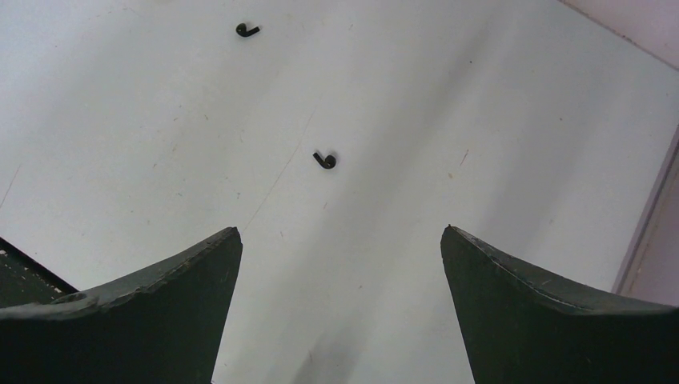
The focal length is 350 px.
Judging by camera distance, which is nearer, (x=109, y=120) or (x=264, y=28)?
(x=109, y=120)

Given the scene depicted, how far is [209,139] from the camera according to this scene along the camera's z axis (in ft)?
1.399

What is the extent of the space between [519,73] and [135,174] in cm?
52.8

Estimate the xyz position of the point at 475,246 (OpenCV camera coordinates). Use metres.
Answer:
(0.045, 0.018, 0.115)

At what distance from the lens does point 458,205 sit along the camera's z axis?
43.7 cm

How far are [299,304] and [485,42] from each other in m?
0.443

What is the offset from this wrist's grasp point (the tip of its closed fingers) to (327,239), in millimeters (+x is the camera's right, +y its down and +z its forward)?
(-18, 38, 263)

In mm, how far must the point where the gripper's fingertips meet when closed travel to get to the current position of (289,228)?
271

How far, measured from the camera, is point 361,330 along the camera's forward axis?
0.394 metres

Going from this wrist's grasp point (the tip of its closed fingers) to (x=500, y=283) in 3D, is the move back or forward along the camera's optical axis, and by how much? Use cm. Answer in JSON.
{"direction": "back", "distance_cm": 5.4}

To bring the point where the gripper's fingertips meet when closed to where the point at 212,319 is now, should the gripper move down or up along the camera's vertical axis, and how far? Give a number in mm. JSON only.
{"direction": "down", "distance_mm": 26}

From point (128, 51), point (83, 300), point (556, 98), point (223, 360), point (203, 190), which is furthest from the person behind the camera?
point (556, 98)

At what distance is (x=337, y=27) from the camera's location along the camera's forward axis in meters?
0.479

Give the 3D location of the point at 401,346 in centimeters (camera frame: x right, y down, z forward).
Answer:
(6.8, 17.6, 39.4)

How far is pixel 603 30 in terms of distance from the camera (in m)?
0.521

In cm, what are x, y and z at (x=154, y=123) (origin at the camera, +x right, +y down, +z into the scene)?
(-23.4, -8.7, 42.5)

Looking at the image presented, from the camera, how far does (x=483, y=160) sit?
45.4 centimetres

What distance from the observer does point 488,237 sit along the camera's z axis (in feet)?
1.416

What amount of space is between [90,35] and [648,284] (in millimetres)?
786

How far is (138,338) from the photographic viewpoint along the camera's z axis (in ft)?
0.245

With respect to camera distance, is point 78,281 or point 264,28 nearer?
point 78,281

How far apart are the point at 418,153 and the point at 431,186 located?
46 mm

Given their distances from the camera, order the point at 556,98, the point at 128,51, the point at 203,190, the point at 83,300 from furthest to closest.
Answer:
the point at 556,98
the point at 128,51
the point at 203,190
the point at 83,300

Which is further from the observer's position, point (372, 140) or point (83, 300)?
point (372, 140)

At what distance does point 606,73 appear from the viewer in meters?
0.503

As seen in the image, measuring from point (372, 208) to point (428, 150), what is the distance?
10.8 cm

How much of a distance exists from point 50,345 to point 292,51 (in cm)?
46.4
